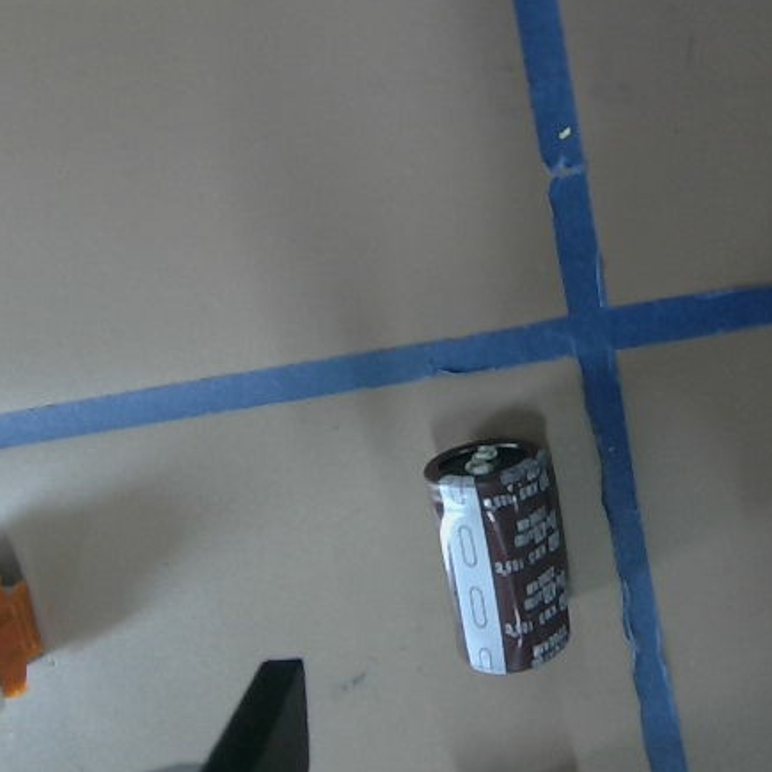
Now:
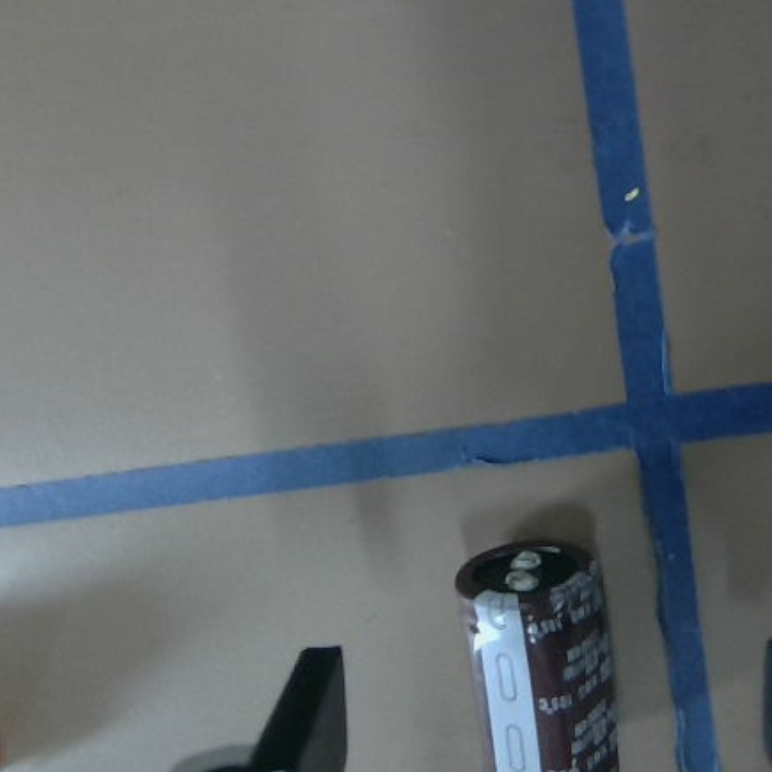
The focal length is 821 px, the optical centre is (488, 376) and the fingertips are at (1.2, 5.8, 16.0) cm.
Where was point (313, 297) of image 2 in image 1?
[295, 231]
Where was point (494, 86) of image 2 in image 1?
[442, 40]
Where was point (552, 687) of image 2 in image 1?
[506, 553]
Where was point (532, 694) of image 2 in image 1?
[489, 559]
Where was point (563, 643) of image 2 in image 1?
[513, 515]
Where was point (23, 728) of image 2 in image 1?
[61, 618]
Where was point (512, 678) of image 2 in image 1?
[472, 547]
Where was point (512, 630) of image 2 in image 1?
[470, 506]
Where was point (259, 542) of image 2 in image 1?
[259, 447]
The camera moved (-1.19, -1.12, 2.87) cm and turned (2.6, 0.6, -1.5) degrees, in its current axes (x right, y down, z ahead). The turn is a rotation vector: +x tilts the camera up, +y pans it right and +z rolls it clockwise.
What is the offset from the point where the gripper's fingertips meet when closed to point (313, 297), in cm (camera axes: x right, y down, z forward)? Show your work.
Match in image 1: (295, 231)
Lens distortion: small
With the camera's turn undone = (295, 231) rotated by (-2.6, -0.6, 1.5) degrees = (291, 264)
Disparity in y = 264 - 297 = -33 px
Pixels from centre = 264 - 376 = -112 px
Depth = (focal length * move down - pixels from centre * move ahead) / disparity = (821 * (-1.12) - (-112) * 2.87) / (-33) = (-919.52 - (-321.44)) / (-33) = -598.08 / (-33) = 18.1 cm
Right of the camera = (x - centre x) * depth / focal length = (313 - 488) * 18.1 / 821 = -3.9 cm
Down from the camera = (y - centre y) * depth / focal length = (297 - 376) * 18.1 / 821 = -1.7 cm
Offset = (right, down, depth) - fingertips = (-3.9, -1.7, 18.1) - (1.2, 5.8, 16.0) = (-5.1, -7.5, 2.1) cm
If I closed now, would that point be between the fingertips? no
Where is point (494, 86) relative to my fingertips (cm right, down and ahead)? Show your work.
Match in image 1: (442, 40)
Lens distortion: small
With the camera's turn undone = (442, 40) rotated by (-2.6, -0.6, 1.5) degrees = (442, 81)
Disparity in x = 442 - 494 = -52 px
Pixels from centre = 442 - 488 = -46 px
Depth = (focal length * move right - pixels from centre * move ahead) / disparity = (821 * (-1.19) - (-46) * 2.87) / (-52) = (-976.99 - (-132.02)) / (-52) = -844.97 / (-52) = 16.2 cm
Right of the camera = (x - centre x) * depth / focal length = (494 - 488) * 16.2 / 821 = 0.1 cm
Down from the camera = (y - centre y) * depth / focal length = (86 - 376) * 16.2 / 821 = -5.7 cm
Offset = (right, down, depth) - fingertips = (0.1, -5.7, 16.2) - (1.2, 5.8, 16.0) = (-1.1, -11.5, 0.2) cm
If I closed now, would that point be between the fingertips? no
